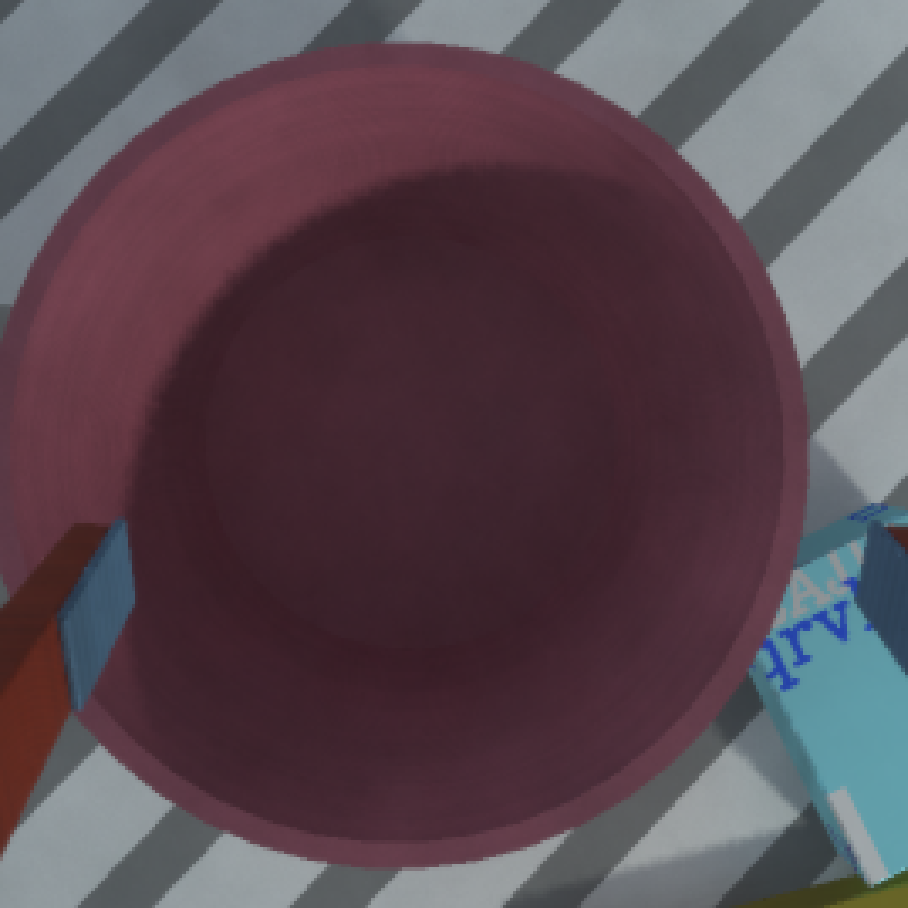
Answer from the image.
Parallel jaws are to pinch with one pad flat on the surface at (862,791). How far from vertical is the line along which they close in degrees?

0°

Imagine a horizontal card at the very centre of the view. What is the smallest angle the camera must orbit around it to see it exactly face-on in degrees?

2°

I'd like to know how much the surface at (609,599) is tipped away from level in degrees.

71°

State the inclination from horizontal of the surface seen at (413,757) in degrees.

73°

